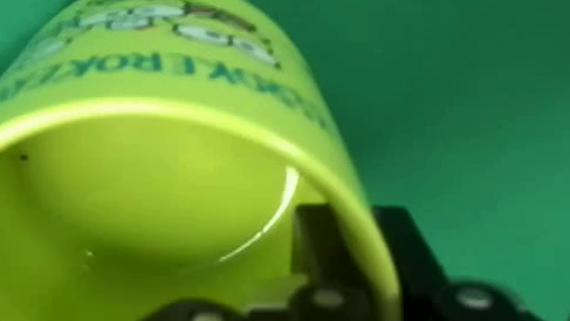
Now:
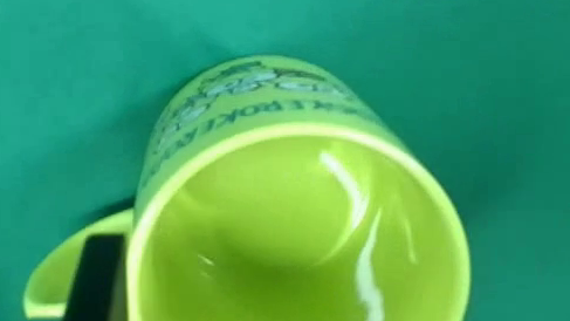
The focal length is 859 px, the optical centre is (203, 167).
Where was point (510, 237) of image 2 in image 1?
[548, 127]
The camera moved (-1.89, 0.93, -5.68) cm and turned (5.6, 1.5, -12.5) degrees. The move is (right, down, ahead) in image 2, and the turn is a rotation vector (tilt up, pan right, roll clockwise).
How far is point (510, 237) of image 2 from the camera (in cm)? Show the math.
Match in image 1: (548, 127)
Lens distortion: small
Without the rotation = (548, 127) rotated by (-5.6, -1.5, 12.5) degrees = (515, 283)
Parallax in y = 283 - 237 = 46 px
Pixels from centre = 283 - 167 = 116 px
Depth = (focal length · move down - pixels from centre · move ahead) / parallax = (859 · 0.93 - 116 · (-5.68)) / 46 = (798.87 - (-658.88)) / 46 = 1457.75 / 46 = 31.7 cm
